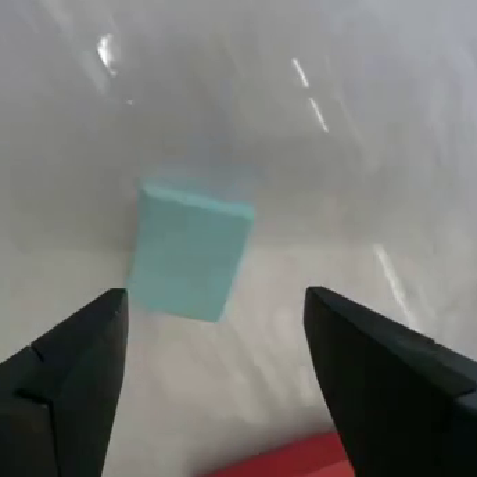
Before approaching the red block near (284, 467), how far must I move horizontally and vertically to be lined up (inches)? Right: 0.9 inches; down: 2.8 inches.
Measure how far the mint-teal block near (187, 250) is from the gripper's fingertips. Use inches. 1.1 inches.
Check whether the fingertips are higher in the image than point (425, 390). Yes.
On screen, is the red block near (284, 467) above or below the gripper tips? Below.
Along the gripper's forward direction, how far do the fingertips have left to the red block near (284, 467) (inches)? 0.7 inches.
